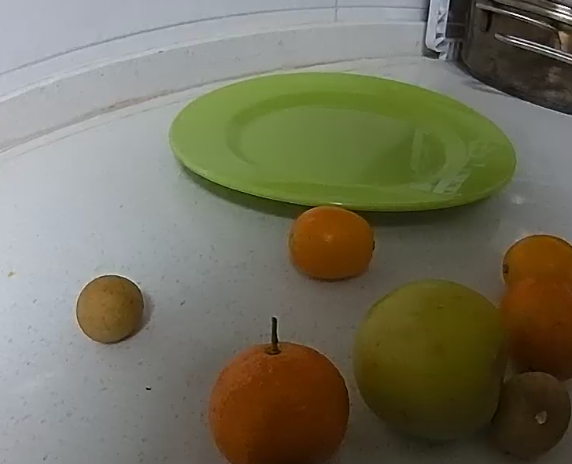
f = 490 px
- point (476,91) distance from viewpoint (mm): 463
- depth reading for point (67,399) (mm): 156
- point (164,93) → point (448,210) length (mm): 282
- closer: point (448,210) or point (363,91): point (448,210)
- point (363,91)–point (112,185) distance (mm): 209
